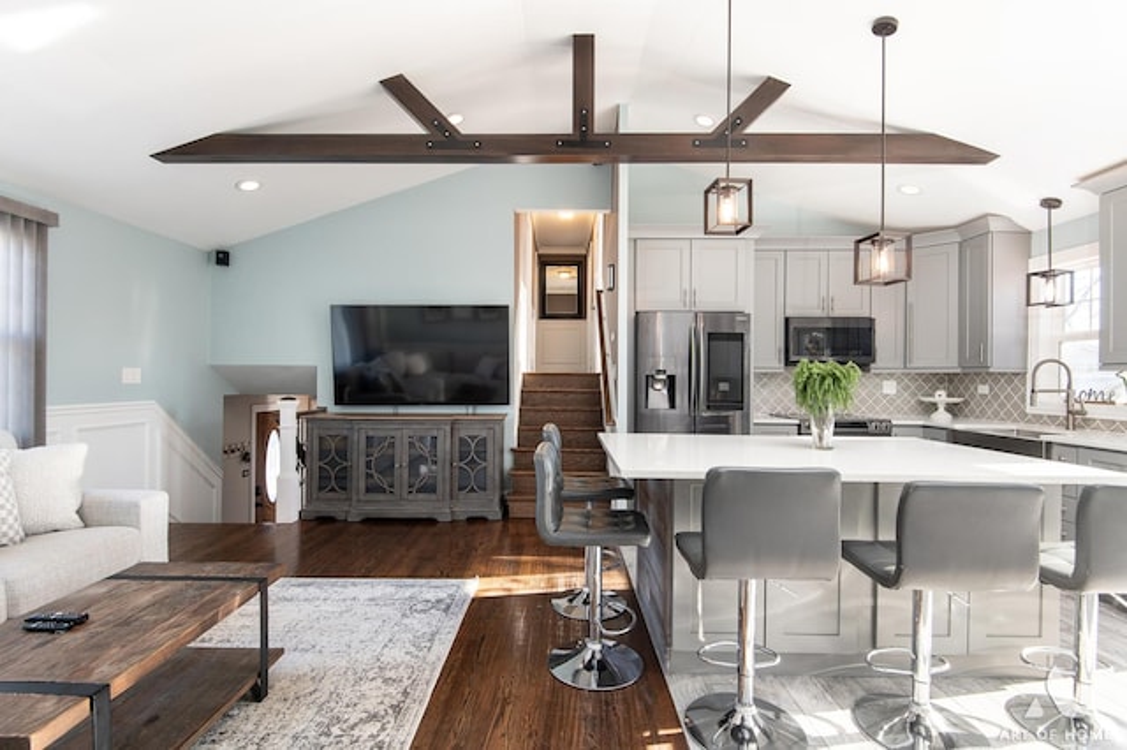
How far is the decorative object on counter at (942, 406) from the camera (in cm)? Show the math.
Edge pixels: (919, 399), (964, 399)
True size across the line of sight ≈ 37.6 cm
Size in the image = 964 - 919 = 45 px
Focal length ≈ 630 px
Depth = focal length × true size / size in the image = 630 × 37.6 / 45 = 526.4 cm
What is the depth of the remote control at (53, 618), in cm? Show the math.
Edge pixels: (24, 619), (89, 618)
True size across the line of sight ≈ 19.4 cm
Size in the image = √((89 - 24)² + (619 - 618)²) = 65 px
Depth = focal length × true size / size in the image = 630 × 19.4 / 65 = 188.0 cm
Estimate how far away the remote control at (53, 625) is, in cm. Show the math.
Edge pixels: (23, 623), (77, 625)
True size across the line of sight ≈ 15.7 cm
Size in the image = √((77 - 23)² + (625 - 623)²) = 54 px
Depth = focal length × true size / size in the image = 630 × 15.7 / 54 = 183.2 cm
